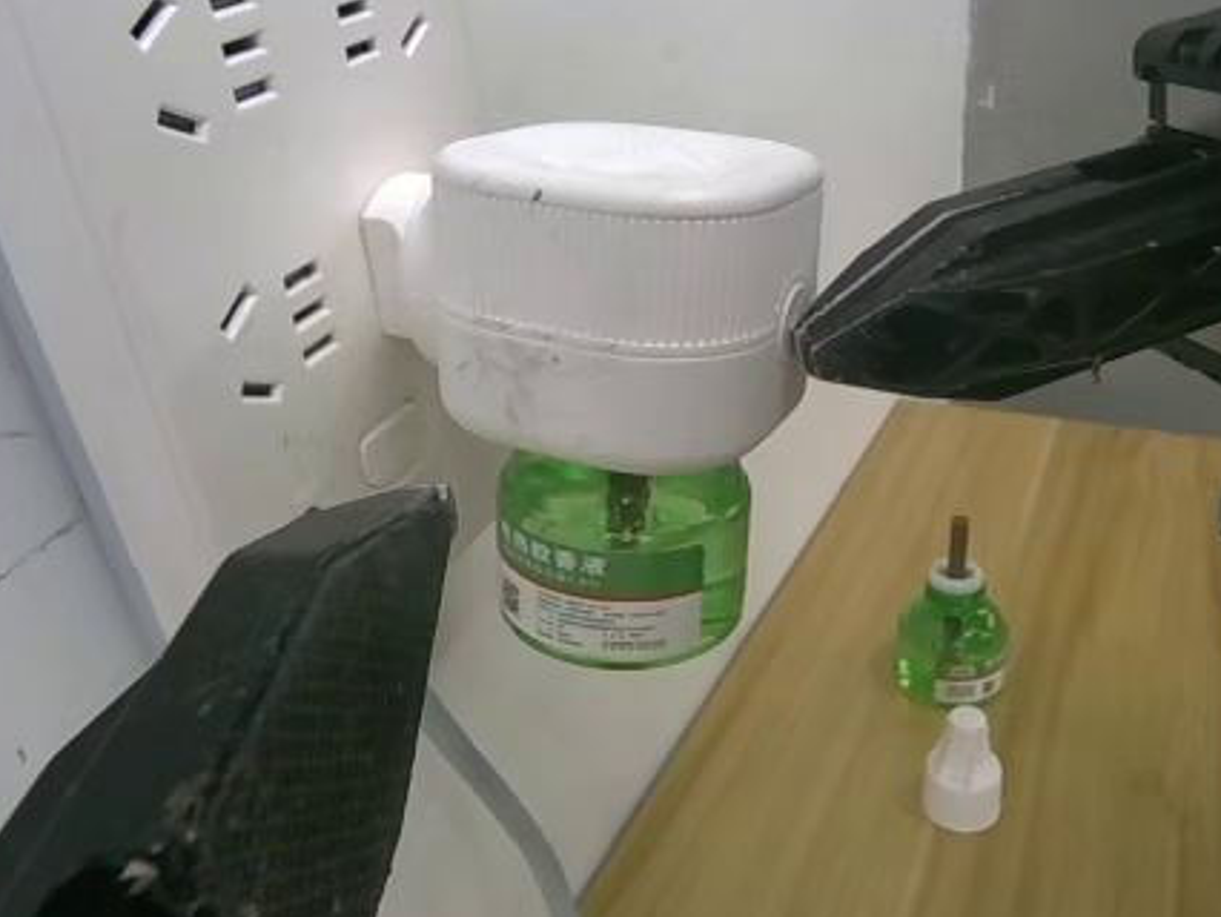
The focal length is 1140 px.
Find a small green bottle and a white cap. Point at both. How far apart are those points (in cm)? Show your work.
Small green bottle: at (623, 565), depth ≈ 16.3 cm
White cap: at (961, 795), depth ≈ 36.4 cm
Gap in the image plane ≈ 13.0 cm
Depth gap = 36.4 - 16.3 = 20.1 cm
Distance = √(gap in the image plane² + depth gap²) = √(13.0² + 20.1²) = 23.9 cm
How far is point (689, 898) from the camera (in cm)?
35.2
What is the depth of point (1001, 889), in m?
0.35
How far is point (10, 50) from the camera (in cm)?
12.9
